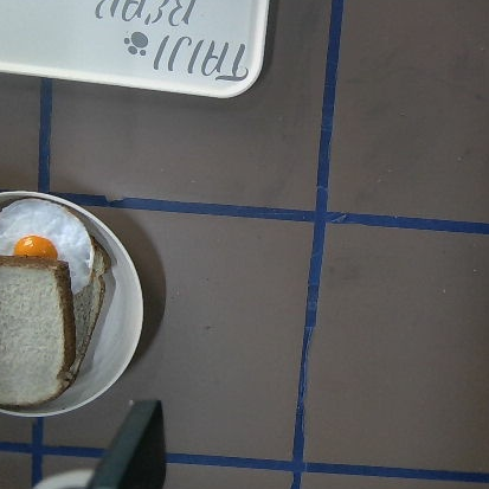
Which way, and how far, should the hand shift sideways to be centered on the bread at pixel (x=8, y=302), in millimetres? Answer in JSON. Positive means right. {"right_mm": -245}
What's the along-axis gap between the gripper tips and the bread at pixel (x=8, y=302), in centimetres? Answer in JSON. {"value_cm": 29.5}
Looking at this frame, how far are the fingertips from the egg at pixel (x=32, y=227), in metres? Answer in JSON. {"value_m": 0.382}
